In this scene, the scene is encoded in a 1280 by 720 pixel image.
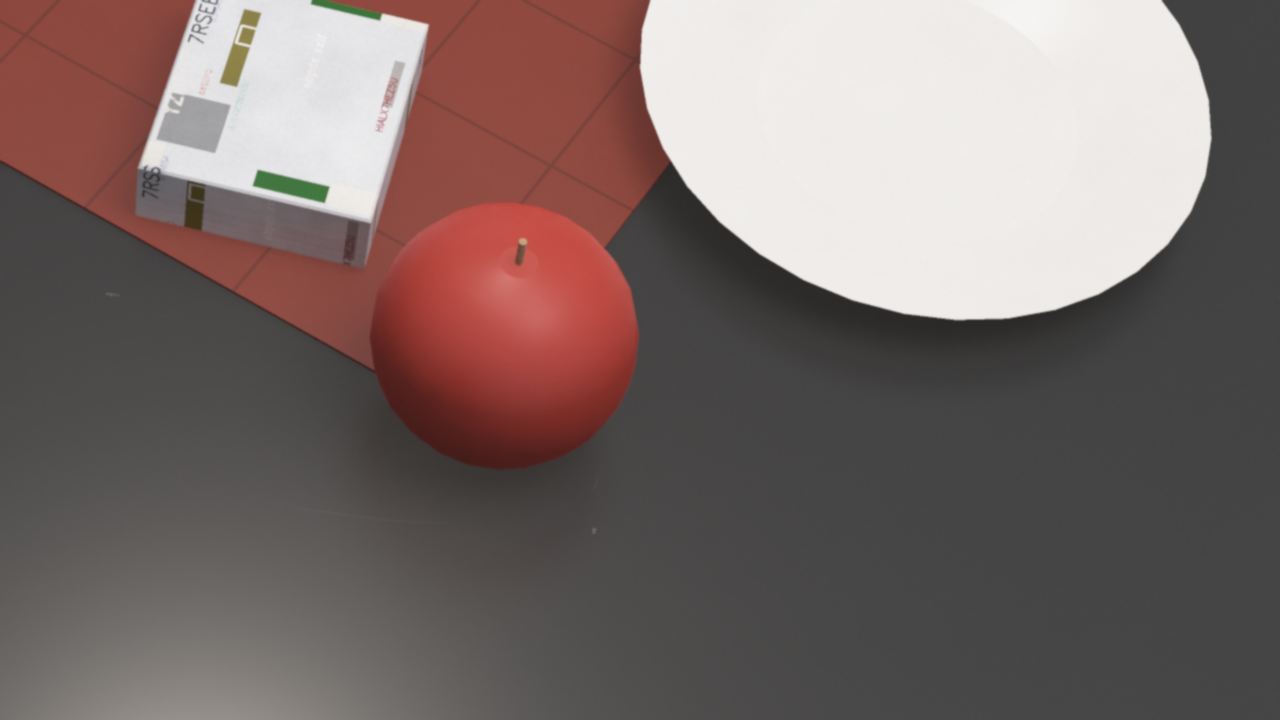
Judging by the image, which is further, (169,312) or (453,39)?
(453,39)

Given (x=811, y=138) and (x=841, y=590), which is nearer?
(x=841, y=590)

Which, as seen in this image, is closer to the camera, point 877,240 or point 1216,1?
point 877,240

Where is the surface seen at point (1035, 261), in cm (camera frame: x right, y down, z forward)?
(12.9, -3.2, 120.6)

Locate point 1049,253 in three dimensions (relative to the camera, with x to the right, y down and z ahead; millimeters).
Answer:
(134, -35, 1209)

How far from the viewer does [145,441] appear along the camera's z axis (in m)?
1.13

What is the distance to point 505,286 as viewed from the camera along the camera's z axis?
3.576ft

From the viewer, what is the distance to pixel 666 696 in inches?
43.49

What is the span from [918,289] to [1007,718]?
0.15m

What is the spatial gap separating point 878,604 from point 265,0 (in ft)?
0.93

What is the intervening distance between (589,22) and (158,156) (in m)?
0.17

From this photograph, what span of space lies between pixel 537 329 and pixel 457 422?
0.04 m

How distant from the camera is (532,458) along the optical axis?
3.644ft

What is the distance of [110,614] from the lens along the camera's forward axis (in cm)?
109.3

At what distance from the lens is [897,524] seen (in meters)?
1.15

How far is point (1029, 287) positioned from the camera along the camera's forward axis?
119.4 centimetres

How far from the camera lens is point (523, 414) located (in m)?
1.09
